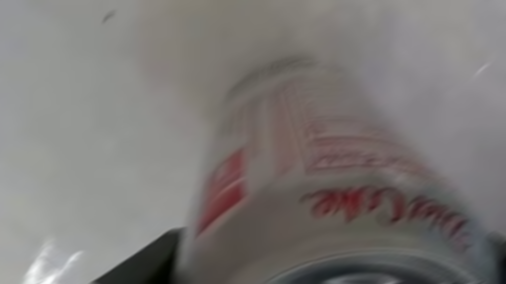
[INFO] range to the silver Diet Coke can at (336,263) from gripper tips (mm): 39
